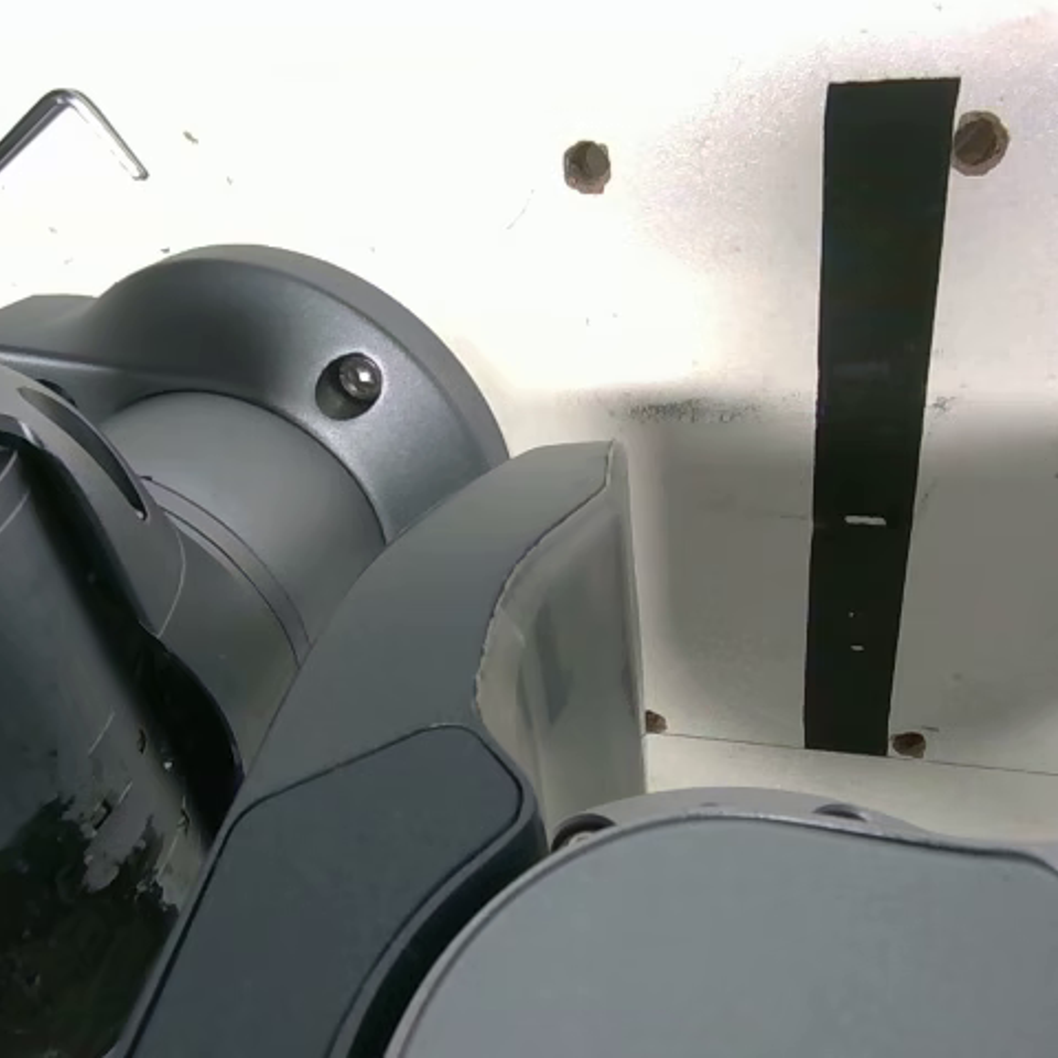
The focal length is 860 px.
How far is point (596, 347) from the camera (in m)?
0.168
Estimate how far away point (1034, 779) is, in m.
0.206
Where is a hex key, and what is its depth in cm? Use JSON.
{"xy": [18, 142], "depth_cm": 16.9}
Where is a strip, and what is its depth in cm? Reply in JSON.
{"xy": [878, 397], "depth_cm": 16.2}
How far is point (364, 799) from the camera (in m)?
0.071
